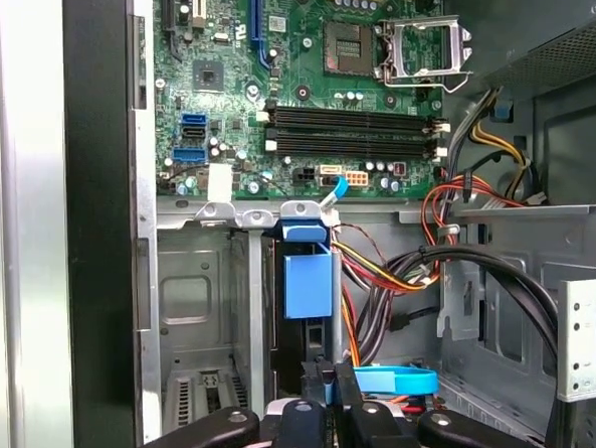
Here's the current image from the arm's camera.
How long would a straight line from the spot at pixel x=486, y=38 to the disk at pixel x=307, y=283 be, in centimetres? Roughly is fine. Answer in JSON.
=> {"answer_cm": 26}
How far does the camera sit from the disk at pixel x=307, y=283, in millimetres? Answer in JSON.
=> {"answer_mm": 164}
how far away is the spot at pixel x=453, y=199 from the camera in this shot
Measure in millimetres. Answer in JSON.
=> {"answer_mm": 330}
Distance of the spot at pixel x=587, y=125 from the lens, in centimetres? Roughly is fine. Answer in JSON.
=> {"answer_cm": 33}
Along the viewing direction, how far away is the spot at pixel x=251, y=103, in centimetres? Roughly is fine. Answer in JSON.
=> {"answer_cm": 30}
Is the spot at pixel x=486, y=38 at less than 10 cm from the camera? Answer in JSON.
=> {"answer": false}
